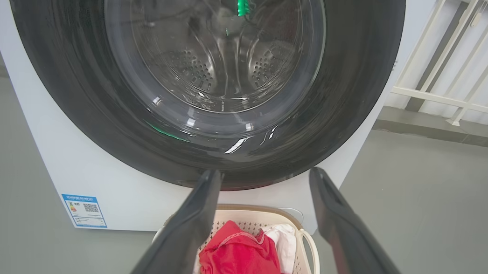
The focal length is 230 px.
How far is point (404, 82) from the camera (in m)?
1.382
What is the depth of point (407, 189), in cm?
90.0
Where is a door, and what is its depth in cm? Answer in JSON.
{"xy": [361, 68], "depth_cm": 32.4}
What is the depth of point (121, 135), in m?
0.347
